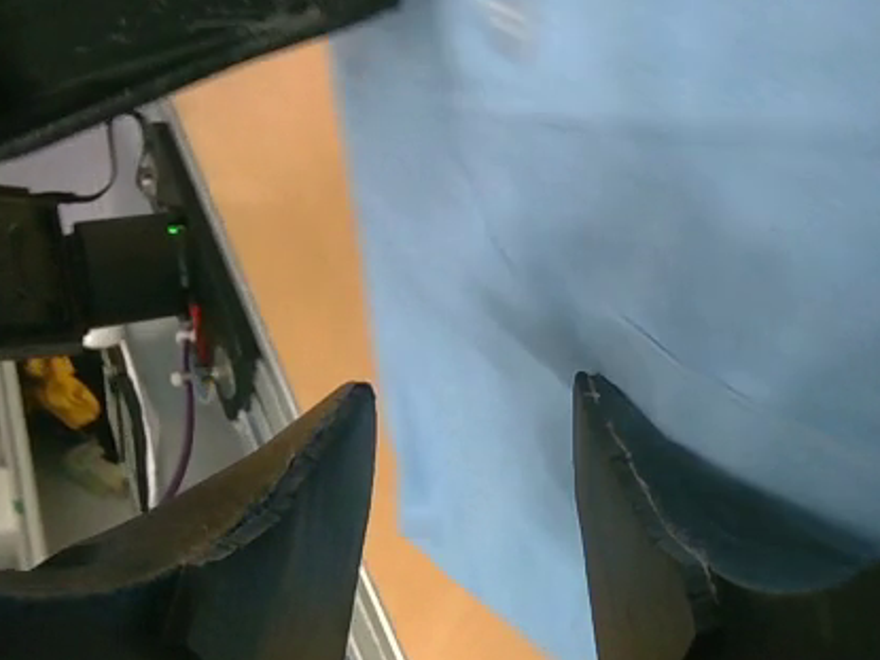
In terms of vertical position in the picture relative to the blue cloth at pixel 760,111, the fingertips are further down.
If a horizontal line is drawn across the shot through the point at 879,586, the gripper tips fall above it.
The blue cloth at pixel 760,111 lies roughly 7.2 centimeters from the fingertips.
